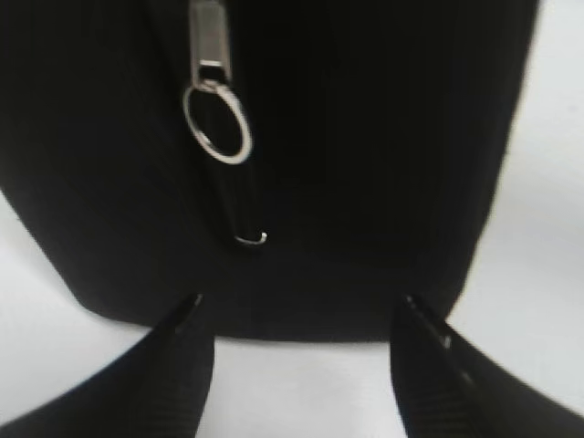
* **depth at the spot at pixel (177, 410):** 9.1 cm
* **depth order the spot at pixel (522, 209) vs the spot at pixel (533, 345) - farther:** the spot at pixel (522, 209)
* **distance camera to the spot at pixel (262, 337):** 18.4 cm
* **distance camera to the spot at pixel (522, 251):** 19.5 cm
